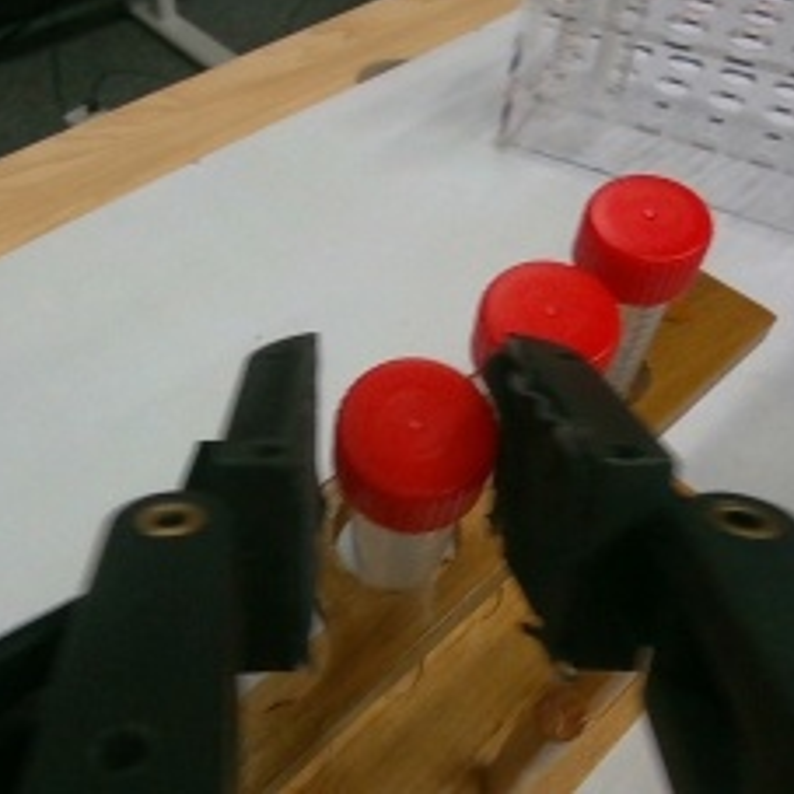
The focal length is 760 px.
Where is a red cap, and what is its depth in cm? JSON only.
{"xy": [414, 428], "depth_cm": 8.4}
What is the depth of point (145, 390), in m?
0.268
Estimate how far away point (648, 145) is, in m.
0.334
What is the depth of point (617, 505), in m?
0.070
